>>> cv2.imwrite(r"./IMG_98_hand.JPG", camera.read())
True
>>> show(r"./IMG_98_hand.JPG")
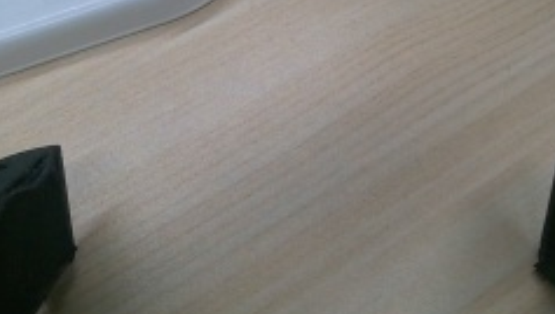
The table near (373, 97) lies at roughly 0.114 m from the camera.
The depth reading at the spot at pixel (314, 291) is 0.095 m.
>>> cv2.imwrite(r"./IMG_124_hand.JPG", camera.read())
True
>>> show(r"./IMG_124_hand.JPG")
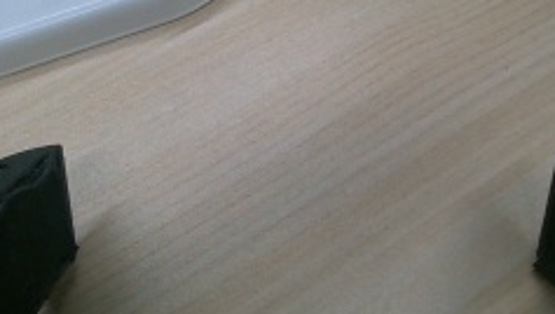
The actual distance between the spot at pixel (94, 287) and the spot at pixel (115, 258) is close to 0.006 m.
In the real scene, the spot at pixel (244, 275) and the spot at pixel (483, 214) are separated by 0.049 m, point to point.
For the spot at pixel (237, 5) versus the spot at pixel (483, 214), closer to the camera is the spot at pixel (483, 214).
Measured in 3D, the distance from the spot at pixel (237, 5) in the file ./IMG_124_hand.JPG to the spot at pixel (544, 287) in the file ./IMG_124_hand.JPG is 0.090 m.
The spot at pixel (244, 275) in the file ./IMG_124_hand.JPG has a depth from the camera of 0.096 m.
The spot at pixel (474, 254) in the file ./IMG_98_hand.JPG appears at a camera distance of 0.099 m.
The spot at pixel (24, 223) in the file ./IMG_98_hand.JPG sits 0.070 m from the camera.
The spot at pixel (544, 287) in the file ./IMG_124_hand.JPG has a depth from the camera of 0.097 m.
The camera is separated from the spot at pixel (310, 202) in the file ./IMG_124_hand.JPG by 0.103 m.
